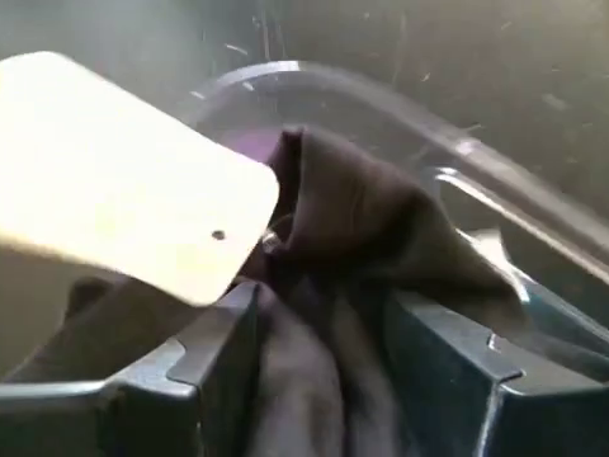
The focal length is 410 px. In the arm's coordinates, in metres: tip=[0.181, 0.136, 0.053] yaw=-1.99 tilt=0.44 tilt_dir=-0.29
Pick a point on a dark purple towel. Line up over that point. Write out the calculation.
Dark purple towel: at (360, 217)
Spot straight below the gripper: (322, 299)
Gap right in the image ≈ 0.009 m
Gap up in the image ≈ 0.022 m
Image right, in the arm's axes = (cos(yaw), sin(yaw)) = (cos(-1.99), sin(-1.99)) = (-0.407, -0.913)
Image up, in the arm's axes = (-sin(yaw), cos(yaw)) = (0.913, -0.407)
Move = gap right × image right + gap up × image up = 0.009 × (-0.407, -0.913) + 0.022 × (0.913, -0.407) = (0.016, -0.017) m
New position = tip + move = (0.181, 0.136) + (0.016, -0.017) = (0.197, 0.119) m
Length of the move = √(0.016² + (-0.017)²) = 0.023 m
Lined up to begin with (within 0.02 m)? 0.023 ≥ 0.02, so no
